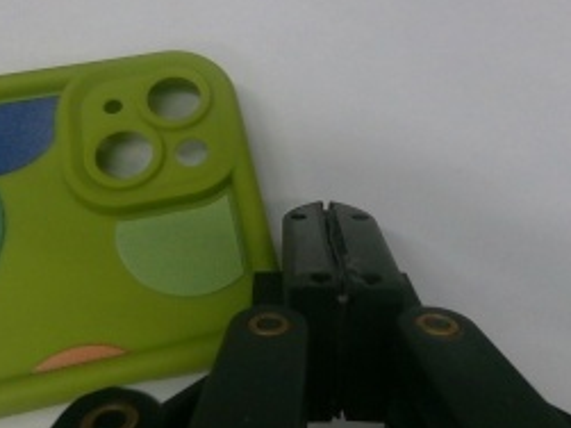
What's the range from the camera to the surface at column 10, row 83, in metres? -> 0.115 metres
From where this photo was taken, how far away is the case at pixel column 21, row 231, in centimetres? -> 10.2 centimetres
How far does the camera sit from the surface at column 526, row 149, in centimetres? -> 13.4 centimetres
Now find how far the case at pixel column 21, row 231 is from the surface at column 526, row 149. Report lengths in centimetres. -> 12.6 centimetres
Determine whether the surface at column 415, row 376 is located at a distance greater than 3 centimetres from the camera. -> yes
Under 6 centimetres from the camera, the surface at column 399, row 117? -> no
